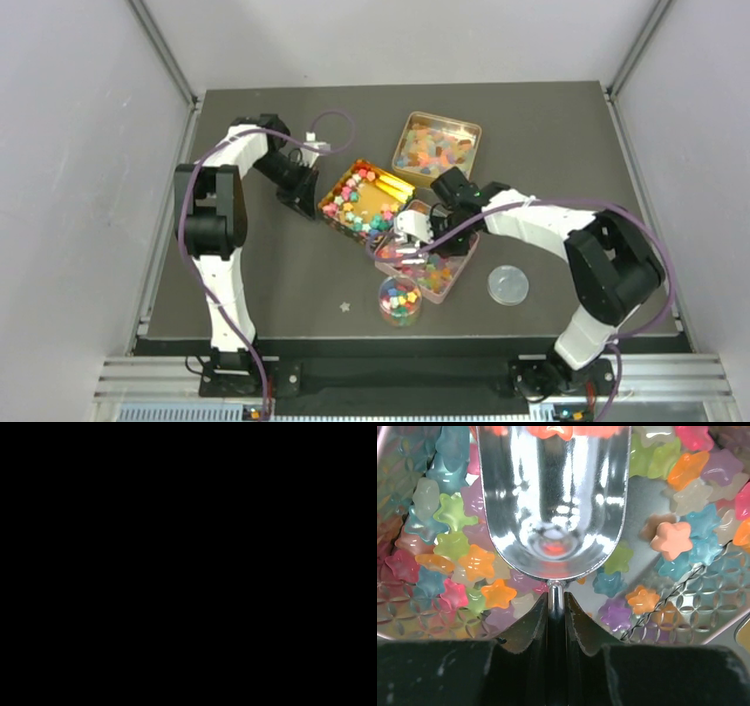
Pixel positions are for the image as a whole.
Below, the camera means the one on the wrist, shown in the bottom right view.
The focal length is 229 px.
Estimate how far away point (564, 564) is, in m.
0.112
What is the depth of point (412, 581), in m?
0.151
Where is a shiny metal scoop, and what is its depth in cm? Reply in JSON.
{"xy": [555, 502], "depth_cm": 10.6}
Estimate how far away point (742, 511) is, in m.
0.135
